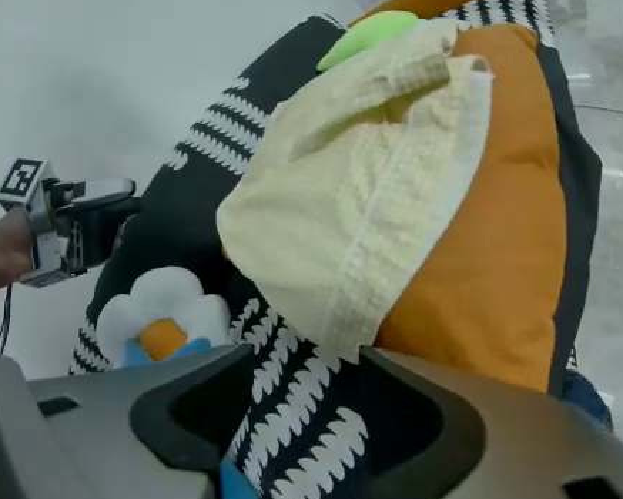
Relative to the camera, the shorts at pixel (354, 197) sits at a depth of 0.15 m.
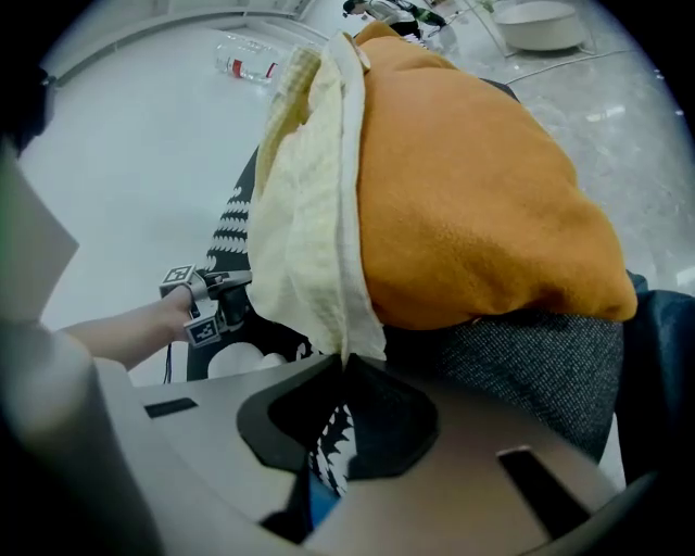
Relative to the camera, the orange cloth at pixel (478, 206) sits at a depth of 0.04 m.
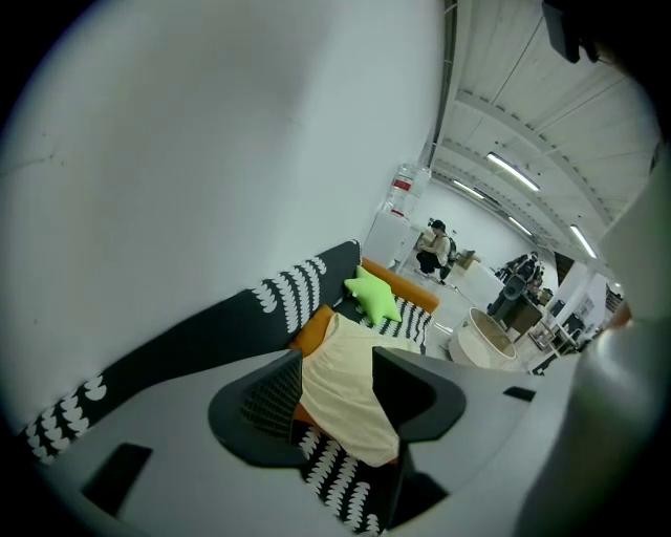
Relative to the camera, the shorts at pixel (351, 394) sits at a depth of 0.35 m.
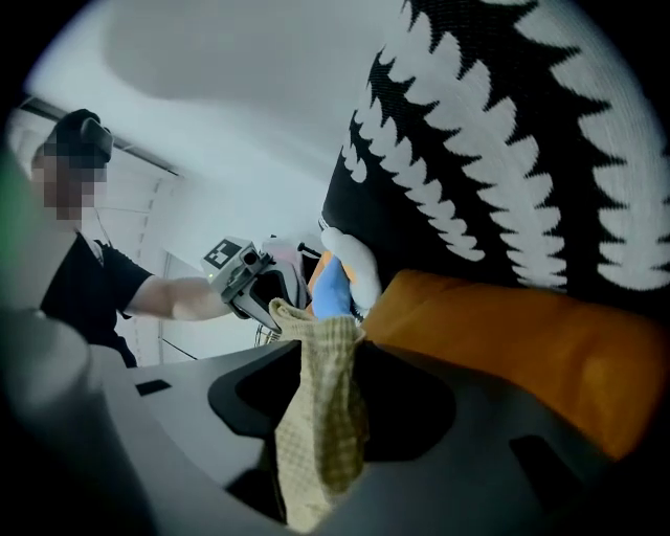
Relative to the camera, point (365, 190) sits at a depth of 0.19 m.
